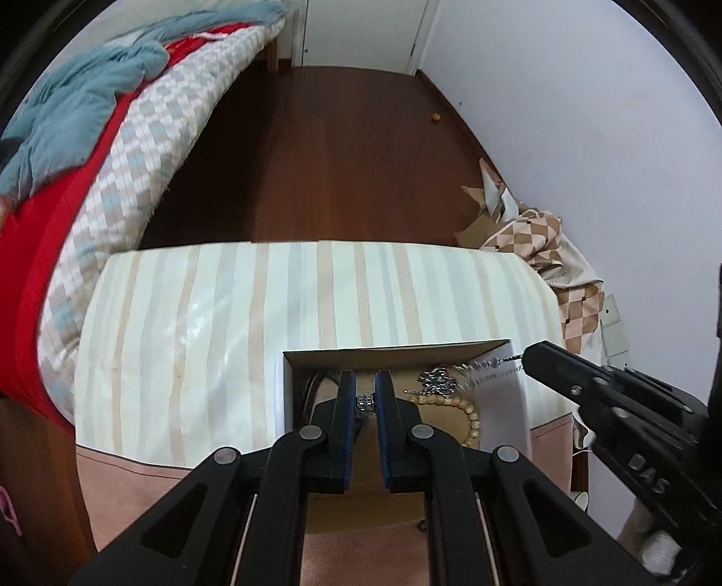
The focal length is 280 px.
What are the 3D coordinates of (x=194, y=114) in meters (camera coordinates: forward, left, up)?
(0.382, 0.343, 0.389)

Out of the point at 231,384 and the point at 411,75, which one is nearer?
the point at 231,384

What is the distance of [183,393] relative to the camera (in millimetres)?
200

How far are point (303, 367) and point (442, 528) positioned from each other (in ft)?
0.56

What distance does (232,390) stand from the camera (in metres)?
0.21

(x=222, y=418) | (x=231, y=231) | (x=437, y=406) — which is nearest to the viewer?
(x=222, y=418)

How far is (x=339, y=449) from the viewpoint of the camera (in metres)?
0.07

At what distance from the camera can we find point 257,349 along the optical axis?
0.23 m

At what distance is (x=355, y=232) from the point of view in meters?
0.85

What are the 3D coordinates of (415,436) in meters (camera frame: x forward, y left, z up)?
(0.073, -0.015, -0.038)

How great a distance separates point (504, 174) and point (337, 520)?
4.192ft

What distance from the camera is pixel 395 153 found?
1.06 meters

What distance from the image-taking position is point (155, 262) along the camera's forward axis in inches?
9.49

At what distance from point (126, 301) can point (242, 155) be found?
3.129 feet

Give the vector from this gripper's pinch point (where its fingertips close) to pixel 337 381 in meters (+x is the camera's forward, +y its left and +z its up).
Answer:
(0.094, 0.021, -0.028)

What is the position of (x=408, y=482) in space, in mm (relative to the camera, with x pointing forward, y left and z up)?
(63, -12, -48)

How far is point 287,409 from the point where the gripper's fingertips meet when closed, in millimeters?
70

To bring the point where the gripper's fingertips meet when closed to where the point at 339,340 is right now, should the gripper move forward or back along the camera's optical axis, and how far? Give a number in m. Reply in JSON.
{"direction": "forward", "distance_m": 0.116}

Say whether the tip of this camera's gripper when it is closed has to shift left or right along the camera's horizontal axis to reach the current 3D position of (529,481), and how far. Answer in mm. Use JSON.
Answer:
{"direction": "right", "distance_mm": 43}

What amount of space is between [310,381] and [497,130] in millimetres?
1313

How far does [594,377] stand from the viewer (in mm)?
95

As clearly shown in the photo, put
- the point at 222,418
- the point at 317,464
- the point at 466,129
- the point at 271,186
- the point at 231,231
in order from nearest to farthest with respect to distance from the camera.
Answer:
the point at 317,464 → the point at 222,418 → the point at 231,231 → the point at 271,186 → the point at 466,129

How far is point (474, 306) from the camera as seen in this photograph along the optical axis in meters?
0.28

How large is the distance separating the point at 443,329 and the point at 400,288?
0.06 m

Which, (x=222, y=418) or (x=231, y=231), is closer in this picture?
(x=222, y=418)

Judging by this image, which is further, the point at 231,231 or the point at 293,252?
the point at 231,231

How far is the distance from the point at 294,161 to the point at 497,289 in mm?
938
